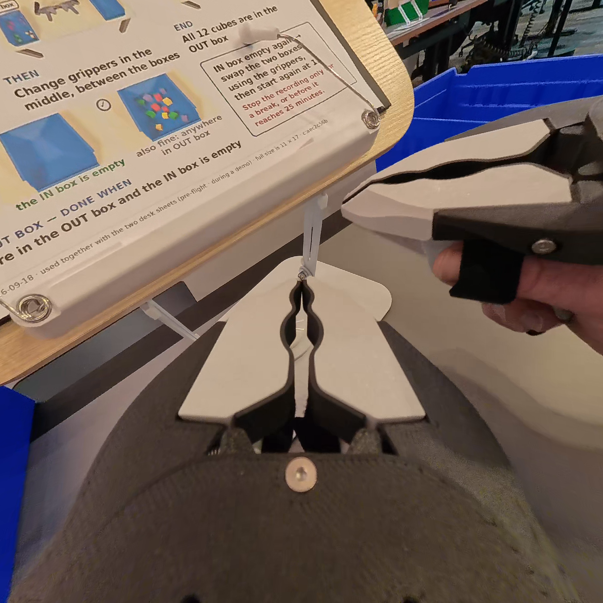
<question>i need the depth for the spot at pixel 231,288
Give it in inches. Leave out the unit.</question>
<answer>14.2</answer>
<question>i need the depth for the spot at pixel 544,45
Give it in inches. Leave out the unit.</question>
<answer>112.4</answer>
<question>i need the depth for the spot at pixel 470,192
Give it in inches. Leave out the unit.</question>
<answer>4.0</answer>
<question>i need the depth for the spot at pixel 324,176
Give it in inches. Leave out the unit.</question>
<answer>6.1</answer>
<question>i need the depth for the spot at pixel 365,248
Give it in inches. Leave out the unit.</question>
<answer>13.6</answer>
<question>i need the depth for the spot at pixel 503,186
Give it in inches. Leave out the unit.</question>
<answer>3.8</answer>
